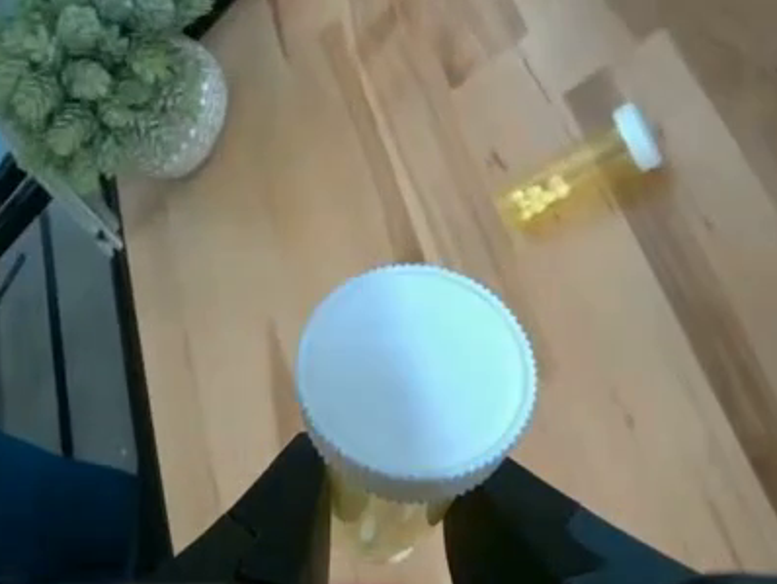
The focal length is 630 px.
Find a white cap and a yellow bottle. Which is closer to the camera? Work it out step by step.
White cap: pixel (416, 360), depth ≈ 6.8 cm
Yellow bottle: pixel (619, 151), depth ≈ 24.9 cm
Compare the depths: 6.8 < 24.9
Answer: white cap
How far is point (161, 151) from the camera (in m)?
0.39
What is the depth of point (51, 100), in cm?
34.1
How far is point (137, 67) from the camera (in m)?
0.34
